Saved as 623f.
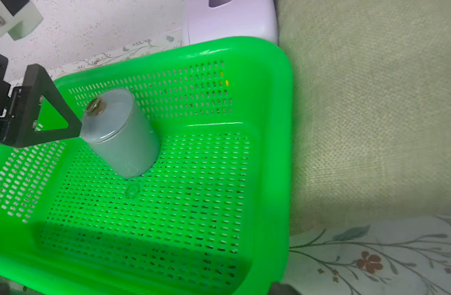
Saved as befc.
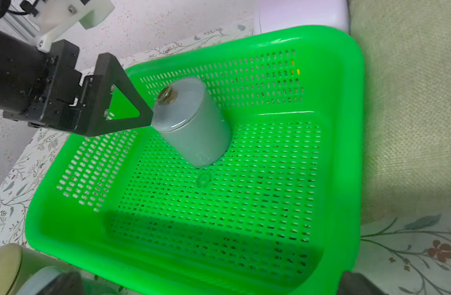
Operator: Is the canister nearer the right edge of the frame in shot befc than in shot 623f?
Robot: yes
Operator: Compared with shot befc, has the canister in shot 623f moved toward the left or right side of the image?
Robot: left
